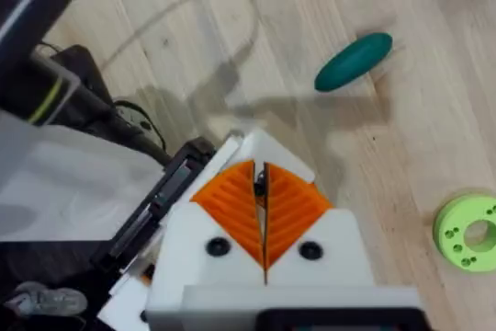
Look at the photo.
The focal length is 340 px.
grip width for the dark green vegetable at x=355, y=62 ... 3.5 centimeters
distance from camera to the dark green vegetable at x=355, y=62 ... 34.7 centimeters
